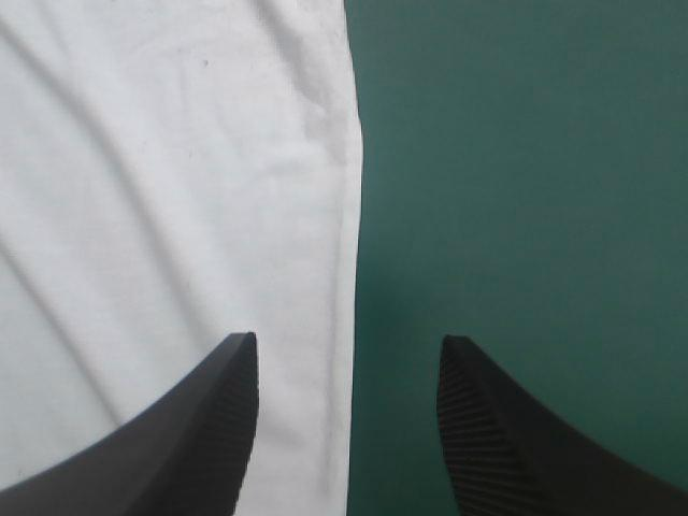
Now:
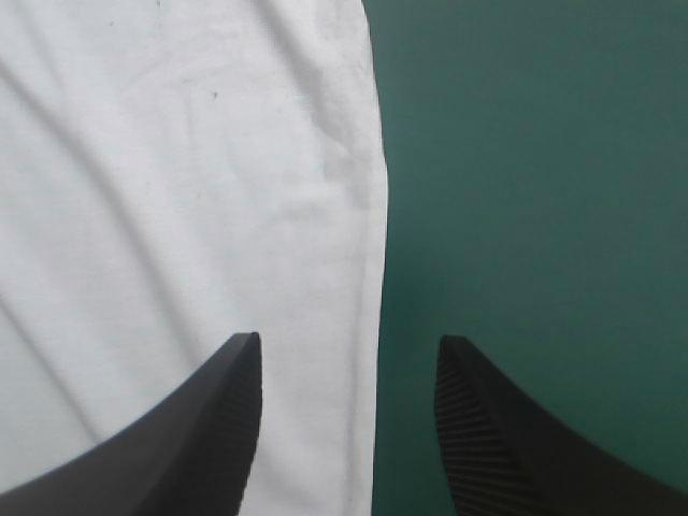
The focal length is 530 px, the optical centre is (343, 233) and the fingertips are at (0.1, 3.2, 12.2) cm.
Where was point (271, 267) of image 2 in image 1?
[256, 219]
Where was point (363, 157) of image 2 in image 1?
[340, 117]
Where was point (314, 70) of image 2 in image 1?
[295, 38]
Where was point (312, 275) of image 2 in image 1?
[294, 227]
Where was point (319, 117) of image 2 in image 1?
[300, 82]
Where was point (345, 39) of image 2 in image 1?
[323, 10]
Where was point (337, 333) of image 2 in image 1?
[317, 281]
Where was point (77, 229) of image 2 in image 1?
[79, 186]
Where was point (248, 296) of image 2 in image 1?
[236, 246]
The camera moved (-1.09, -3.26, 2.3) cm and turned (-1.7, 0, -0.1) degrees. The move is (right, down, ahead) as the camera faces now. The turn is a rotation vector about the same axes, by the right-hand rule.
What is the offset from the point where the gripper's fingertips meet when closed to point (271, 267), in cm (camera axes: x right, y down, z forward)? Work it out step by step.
In image 1: (256, 219)
Lens distortion: small
With the camera's turn undone = (256, 219) rotated by (1.7, 0, 0.1) degrees = (256, 203)
Shift in y = 203 - 267 = -64 px
Pixels from centre = 203 - 233 = -30 px
Depth = (focal length · move down - pixels from centre · move ahead) / shift = (530 · (-3.26) - (-30) · 2.3) / (-64) = (-1727.8 - (-69)) / (-64) = -1658.8 / (-64) = 25.9 cm
Right of the camera = (x - centre x) · depth / focal length = (271 - 343) · 25.9 / 530 = -3.5 cm
Down from the camera = (y - centre y) · depth / focal length = (267 - 233) · 25.9 / 530 = 1.7 cm
Offset = (right, down, depth) - fingertips = (-3.5, 1.7, 25.9) - (0.1, 3.2, 12.2) = (-3.6, -1.5, 13.7) cm
Between the fingers? no
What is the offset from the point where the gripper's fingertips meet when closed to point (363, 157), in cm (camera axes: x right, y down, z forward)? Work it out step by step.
In image 1: (340, 117)
Lens distortion: small
With the camera's turn undone = (340, 117) rotated by (1.7, 0, 0.1) degrees = (340, 100)
Shift in y = 100 - 157 = -57 px
Pixels from centre = 100 - 233 = -133 px
Depth = (focal length · move down - pixels from centre · move ahead) / shift = (530 · (-3.26) - (-133) · 2.3) / (-57) = (-1727.8 - (-305.9)) / (-57) = -1421.9 / (-57) = 24.9 cm
Right of the camera = (x - centre x) · depth / focal length = (363 - 343) · 24.9 / 530 = 0.9 cm
Down from the camera = (y - centre y) · depth / focal length = (157 - 233) · 24.9 / 530 = -3.6 cm
Offset = (right, down, depth) - fingertips = (0.9, -3.6, 24.9) - (0.1, 3.2, 12.2) = (0.8, -6.8, 12.7) cm
Between the fingers? no
